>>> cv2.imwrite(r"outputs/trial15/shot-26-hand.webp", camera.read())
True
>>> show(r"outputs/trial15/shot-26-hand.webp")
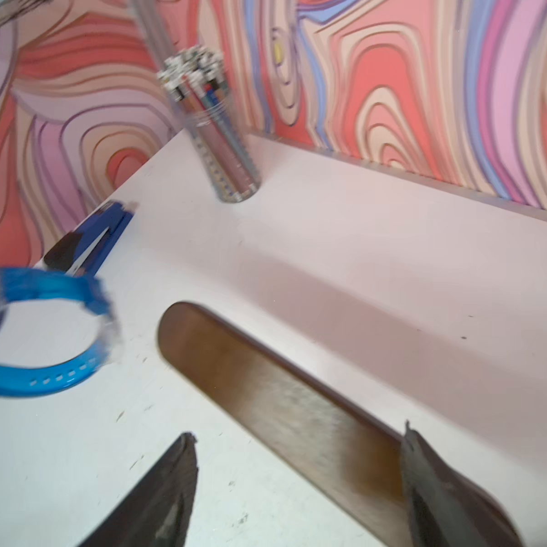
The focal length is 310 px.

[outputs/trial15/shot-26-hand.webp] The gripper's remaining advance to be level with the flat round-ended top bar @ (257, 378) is 8.5 centimeters.
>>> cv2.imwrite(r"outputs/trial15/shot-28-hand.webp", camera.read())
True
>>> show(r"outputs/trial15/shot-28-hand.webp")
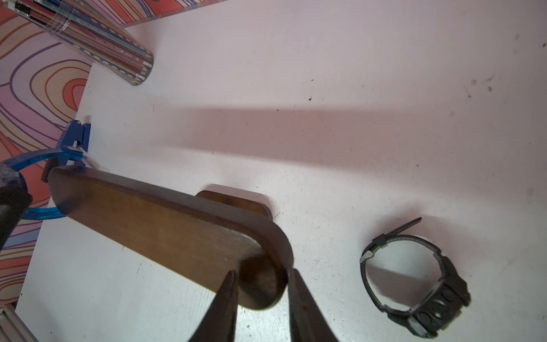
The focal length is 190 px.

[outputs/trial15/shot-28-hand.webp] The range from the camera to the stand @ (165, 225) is 11.8 centimeters.
